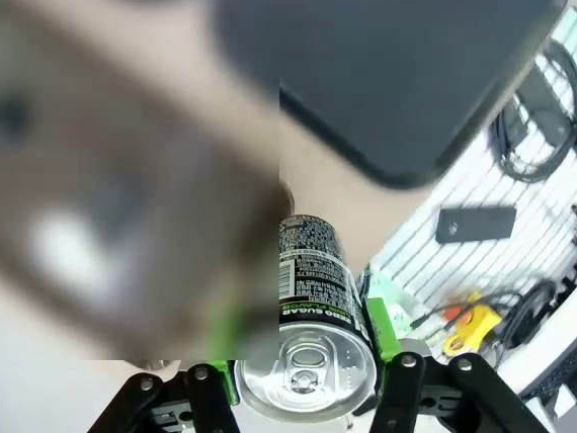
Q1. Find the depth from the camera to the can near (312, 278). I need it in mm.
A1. Approximately 139 millimeters

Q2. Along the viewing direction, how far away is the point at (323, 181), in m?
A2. Approximately 0.34 meters

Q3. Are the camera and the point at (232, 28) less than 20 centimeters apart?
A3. No

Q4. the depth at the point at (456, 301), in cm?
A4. Approximately 62 centimeters

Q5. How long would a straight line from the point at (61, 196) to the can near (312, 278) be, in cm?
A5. Approximately 30 centimeters

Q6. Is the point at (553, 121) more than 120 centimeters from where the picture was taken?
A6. No

